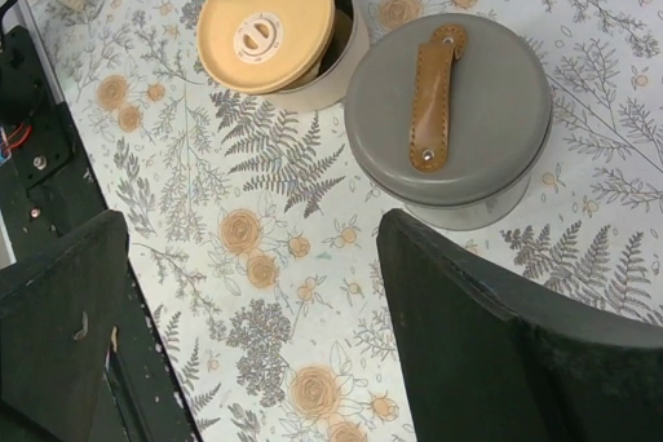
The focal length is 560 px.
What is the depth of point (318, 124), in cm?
49.6
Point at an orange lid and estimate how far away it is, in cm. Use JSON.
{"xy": [265, 21], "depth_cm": 42.6}
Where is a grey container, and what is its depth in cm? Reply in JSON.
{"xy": [477, 162], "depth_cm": 28.1}
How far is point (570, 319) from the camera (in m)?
0.07
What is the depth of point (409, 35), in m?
0.31
